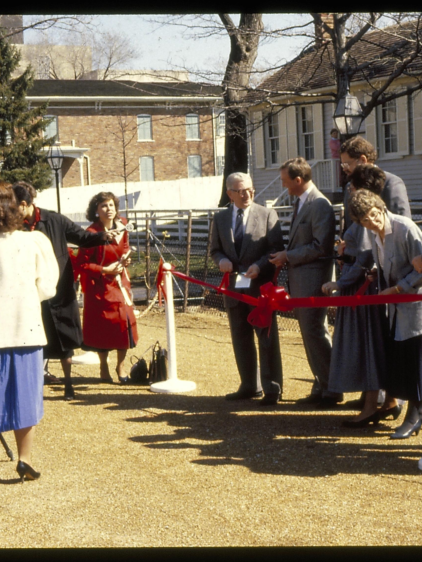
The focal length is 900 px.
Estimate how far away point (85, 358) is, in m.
9.766
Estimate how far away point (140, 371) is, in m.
8.367
